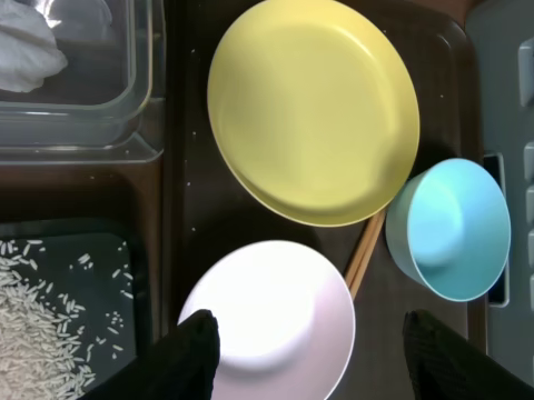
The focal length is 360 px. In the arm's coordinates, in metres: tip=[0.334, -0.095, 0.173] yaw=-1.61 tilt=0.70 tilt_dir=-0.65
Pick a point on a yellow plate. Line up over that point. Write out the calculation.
Yellow plate: at (314, 117)
Spot straight below the gripper: (206, 274)
Error right in the image ≈ 0.088 m
Error up in the image ≈ 0.123 m
Image right, in the arm's axes = (cos(yaw), sin(yaw)) = (cos(-1.61), sin(-1.61)) = (-0.039, -0.999)
Image up, in the arm's axes = (-sin(yaw), cos(yaw)) = (0.999, -0.039)
Move = error right × image right + error up × image up = 0.088 × (-0.039, -0.999) + 0.123 × (0.999, -0.039) = (0.119, -0.093) m
Goal = tip + move = (0.334, -0.095) + (0.119, -0.093) = (0.453, -0.188) m
Distance to move = √(0.119² + (-0.093)²) = 0.151 m
Lined up before moving (within 0.02 m)? 0.151 ≥ 0.02, so no
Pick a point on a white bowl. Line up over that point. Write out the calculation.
White bowl: at (273, 290)
Spot straight below the gripper: (206, 274)
Error right in the image ≈ 0.056 m
Error up in the image ≈ -0.017 m
Image right, in the arm's axes = (cos(yaw), sin(yaw)) = (cos(-1.61), sin(-1.61)) = (-0.039, -0.999)
Image up, in the arm's axes = (-sin(yaw), cos(yaw)) = (0.999, -0.039)
Move = error right × image right + error up × image up = 0.056 × (-0.039, -0.999) + (-0.017) × (0.999, -0.039) = (-0.019, -0.055) m
Goal = tip + move = (0.334, -0.095) + (-0.019, -0.055) = (0.315, -0.150) m
Distance to move = √((-0.019)² + (-0.055)²) = 0.058 m
Lined up before moving (within 0.02 m)? 0.058 ≥ 0.02, so no
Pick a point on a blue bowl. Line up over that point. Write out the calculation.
Blue bowl: at (447, 226)
Spot straight below the gripper: (206, 274)
Error right in the image ≈ 0.233 m
Error up in the image ≈ 0.035 m
Image right, in the arm's axes = (cos(yaw), sin(yaw)) = (cos(-1.61), sin(-1.61)) = (-0.039, -0.999)
Image up, in the arm's axes = (-sin(yaw), cos(yaw)) = (0.999, -0.039)
Move = error right × image right + error up × image up = 0.233 × (-0.039, -0.999) + 0.035 × (0.999, -0.039) = (0.026, -0.234) m
Goal = tip + move = (0.334, -0.095) + (0.026, -0.234) = (0.360, -0.329) m
Distance to move = √(0.026² + (-0.234)²) = 0.235 m
Lined up before moving (within 0.02 m)? 0.235 ≥ 0.02, so no
